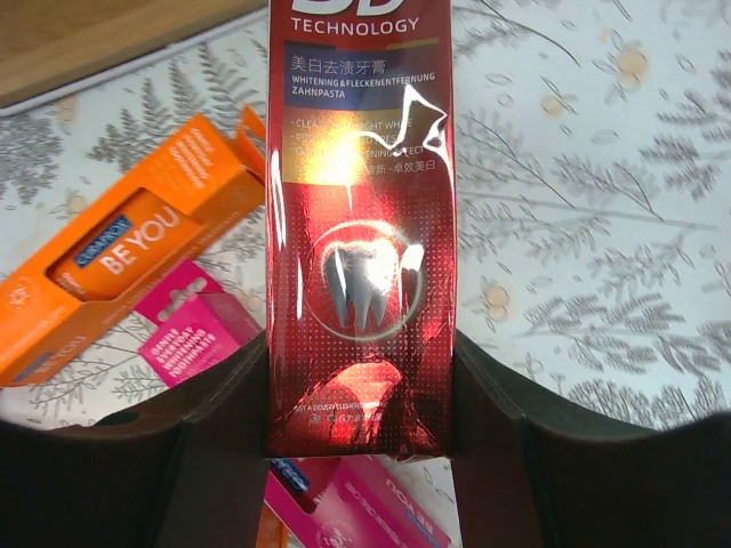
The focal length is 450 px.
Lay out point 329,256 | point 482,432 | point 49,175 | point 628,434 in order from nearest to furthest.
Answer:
point 628,434, point 482,432, point 329,256, point 49,175

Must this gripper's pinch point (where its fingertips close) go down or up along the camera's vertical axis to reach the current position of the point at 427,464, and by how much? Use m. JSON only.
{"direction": "down", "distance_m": 0.068}

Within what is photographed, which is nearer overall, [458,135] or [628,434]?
[628,434]

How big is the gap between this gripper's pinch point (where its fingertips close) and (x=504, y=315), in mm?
91

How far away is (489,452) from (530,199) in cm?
15.6

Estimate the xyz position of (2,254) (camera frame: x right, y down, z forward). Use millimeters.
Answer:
(-201, -14, 246)

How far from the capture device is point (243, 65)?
0.780 ft

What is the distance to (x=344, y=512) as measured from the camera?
0.18m

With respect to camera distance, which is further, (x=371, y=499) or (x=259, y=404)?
(x=371, y=499)

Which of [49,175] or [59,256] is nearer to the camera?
[59,256]

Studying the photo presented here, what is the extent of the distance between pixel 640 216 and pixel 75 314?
265mm

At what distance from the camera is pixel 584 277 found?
209mm

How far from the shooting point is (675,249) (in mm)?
205

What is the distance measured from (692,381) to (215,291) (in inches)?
8.92

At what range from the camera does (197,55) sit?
0.24 metres

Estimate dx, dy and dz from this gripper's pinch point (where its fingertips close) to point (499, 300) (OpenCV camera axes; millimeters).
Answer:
(65, -9, 63)

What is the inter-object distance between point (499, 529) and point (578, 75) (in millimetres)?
213

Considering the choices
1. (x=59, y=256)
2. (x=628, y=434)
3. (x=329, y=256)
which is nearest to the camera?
(x=628, y=434)

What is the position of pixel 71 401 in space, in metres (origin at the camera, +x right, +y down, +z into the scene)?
(-0.155, 0.064, 0.234)

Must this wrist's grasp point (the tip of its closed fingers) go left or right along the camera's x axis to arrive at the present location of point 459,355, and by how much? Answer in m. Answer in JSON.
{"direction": "right", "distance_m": 0.025}

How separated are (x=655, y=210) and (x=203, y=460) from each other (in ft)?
0.72

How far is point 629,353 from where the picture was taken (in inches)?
8.02

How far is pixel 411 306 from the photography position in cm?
12.1

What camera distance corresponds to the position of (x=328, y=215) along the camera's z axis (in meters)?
0.12

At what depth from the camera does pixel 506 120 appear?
21.9 centimetres

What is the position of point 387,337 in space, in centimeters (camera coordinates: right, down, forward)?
(0.6, 1.6, 12.0)

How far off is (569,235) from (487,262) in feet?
0.13
